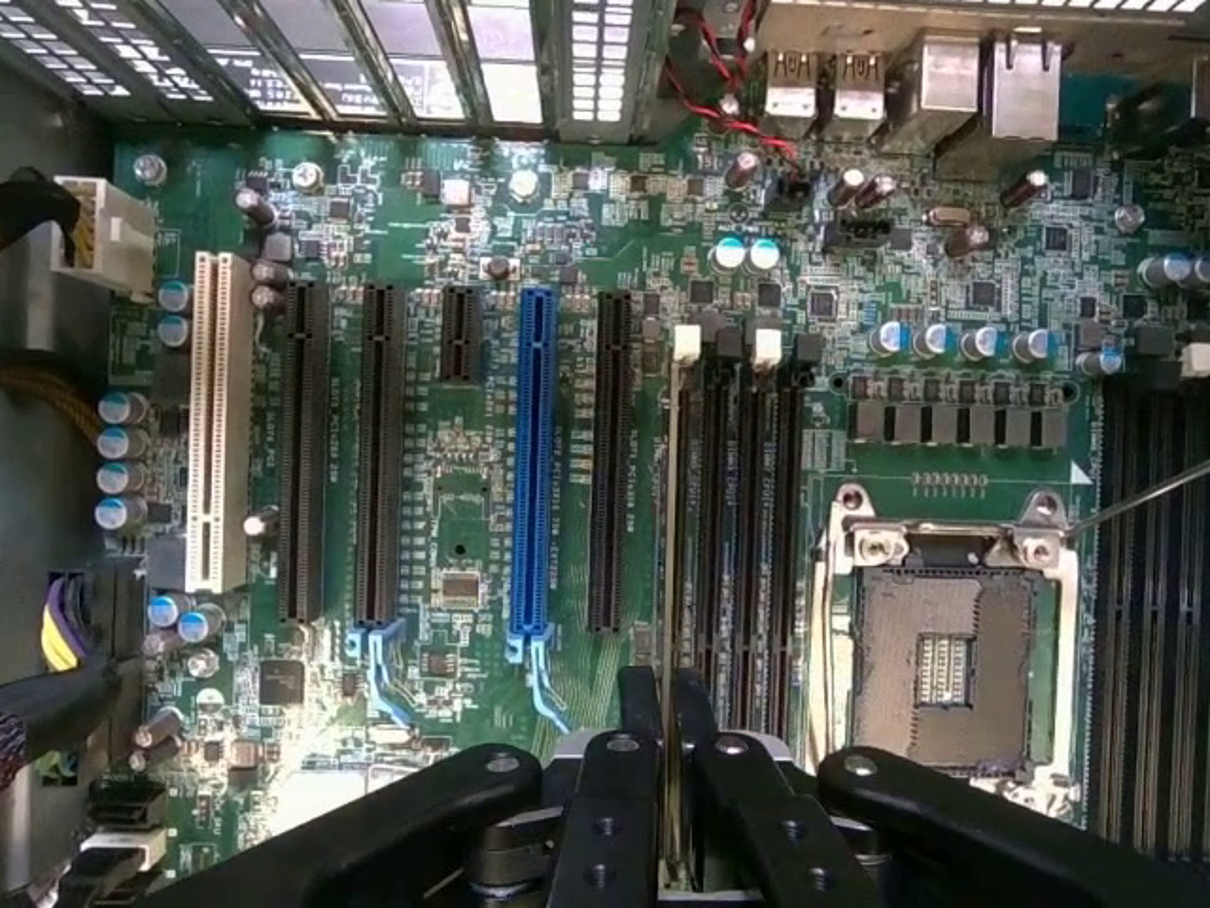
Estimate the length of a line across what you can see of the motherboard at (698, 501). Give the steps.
Actual size: about 27.0 cm
Endpoints: (102, 504), (1095, 500)
Apparent size = sqrt((1095 - 102)^2 + (504 - 500)^2) = 993 px
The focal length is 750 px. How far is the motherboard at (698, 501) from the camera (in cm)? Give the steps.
Depth = focal length * actual size / apparent size = 750 * 27.0 / 993 = 20.4 cm
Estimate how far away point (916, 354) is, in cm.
20.8
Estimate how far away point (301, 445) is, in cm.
19.2
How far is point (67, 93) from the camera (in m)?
0.185
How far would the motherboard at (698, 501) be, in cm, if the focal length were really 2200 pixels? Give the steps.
Depth = focal length * actual size / apparent size = 2200 * 27.0 / 993 = 59.8 cm
